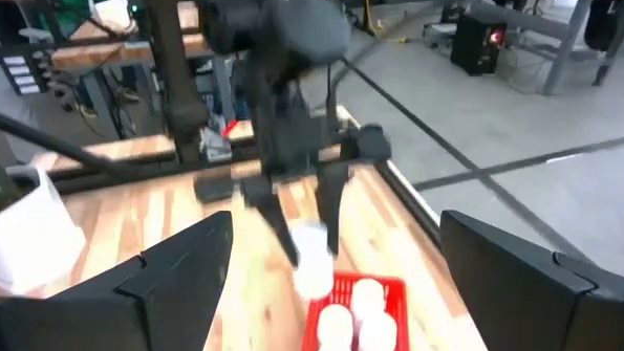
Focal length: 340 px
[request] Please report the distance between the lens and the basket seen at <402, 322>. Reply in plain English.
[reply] The basket seen at <402, 322> lies at roughly 392 millimetres from the camera.
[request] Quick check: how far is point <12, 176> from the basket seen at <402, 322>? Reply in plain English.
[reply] The 3D distance between point <12, 176> and the basket seen at <402, 322> comes to 578 millimetres.
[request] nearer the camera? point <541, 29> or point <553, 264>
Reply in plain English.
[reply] Of point <541, 29> and point <553, 264>, the lower depth value goes to point <553, 264>.
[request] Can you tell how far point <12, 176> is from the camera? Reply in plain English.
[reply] Seen from the camera, point <12, 176> lies at a depth of 498 millimetres.
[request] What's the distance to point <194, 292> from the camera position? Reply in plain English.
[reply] The depth at point <194, 292> is 79 millimetres.
